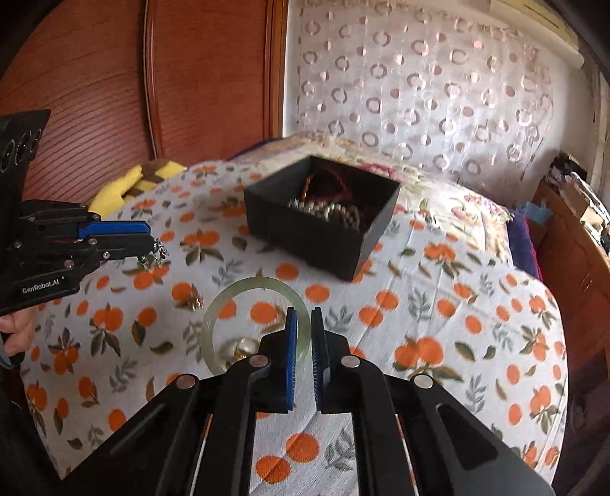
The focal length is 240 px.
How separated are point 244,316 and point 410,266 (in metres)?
0.170

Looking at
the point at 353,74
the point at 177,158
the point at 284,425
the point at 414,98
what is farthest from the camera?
the point at 353,74

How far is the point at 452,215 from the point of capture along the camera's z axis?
82.5 cm

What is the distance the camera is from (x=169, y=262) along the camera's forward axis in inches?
8.64

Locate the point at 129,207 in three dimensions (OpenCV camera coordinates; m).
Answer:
(-0.283, -0.082, 0.300)

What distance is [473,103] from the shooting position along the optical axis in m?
1.148

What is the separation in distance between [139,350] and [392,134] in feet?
6.888

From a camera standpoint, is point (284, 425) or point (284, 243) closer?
point (284, 425)

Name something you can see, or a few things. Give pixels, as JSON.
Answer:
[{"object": "pale green bangle", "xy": [229, 305]}]

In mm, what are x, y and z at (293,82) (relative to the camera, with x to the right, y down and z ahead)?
(-98, -1657, 1773)

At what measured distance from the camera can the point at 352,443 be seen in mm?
112

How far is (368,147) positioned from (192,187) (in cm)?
191.4

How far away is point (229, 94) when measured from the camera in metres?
0.870

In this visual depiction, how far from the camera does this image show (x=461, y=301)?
0.195 metres

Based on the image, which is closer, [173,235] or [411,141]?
[173,235]

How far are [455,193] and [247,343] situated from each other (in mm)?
1200

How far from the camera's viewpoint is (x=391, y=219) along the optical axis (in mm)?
285

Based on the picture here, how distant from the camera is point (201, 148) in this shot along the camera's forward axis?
898mm
